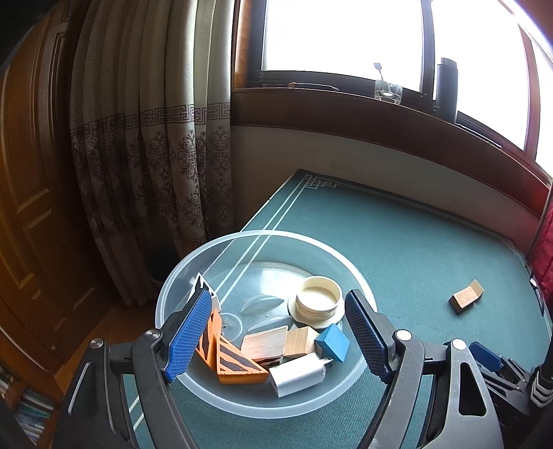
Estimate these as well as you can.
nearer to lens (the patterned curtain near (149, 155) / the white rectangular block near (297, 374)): The white rectangular block.
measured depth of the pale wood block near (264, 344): 17.0 centimetres.
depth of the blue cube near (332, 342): 16.9 centimetres.
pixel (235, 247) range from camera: 28.6 centimetres.
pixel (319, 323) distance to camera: 20.7 centimetres.
